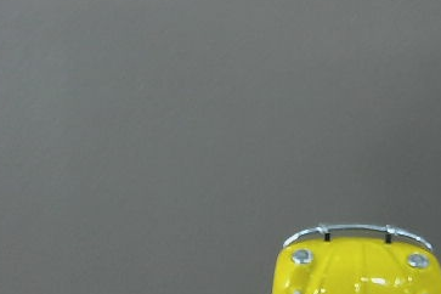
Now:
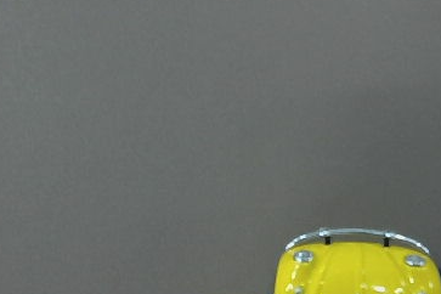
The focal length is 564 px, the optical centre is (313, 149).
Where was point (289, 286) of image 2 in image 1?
moved
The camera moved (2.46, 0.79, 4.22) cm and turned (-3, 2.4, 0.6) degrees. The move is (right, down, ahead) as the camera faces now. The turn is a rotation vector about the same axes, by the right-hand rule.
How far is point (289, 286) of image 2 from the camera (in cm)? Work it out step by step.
Match in image 1: it moved, so can't triangulate
Depth: about 15.0 cm
